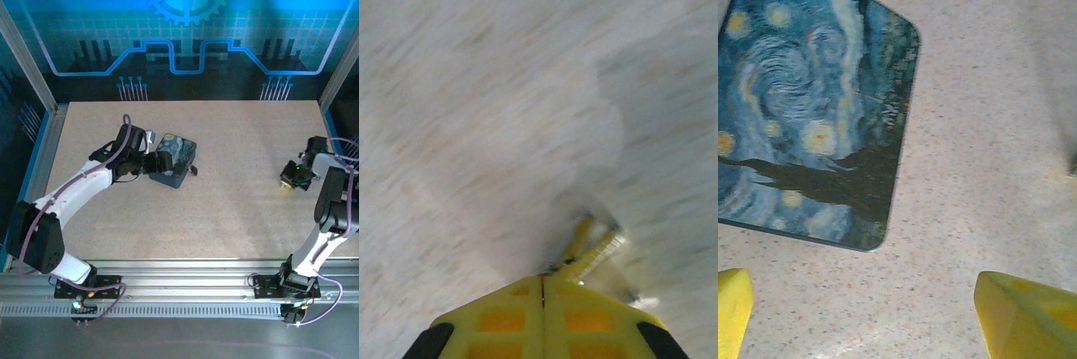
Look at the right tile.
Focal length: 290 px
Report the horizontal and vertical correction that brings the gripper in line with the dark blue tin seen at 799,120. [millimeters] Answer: Left: 38 millimetres, then up: 26 millimetres.
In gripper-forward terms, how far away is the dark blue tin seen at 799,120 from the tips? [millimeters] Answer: ~101 millimetres.
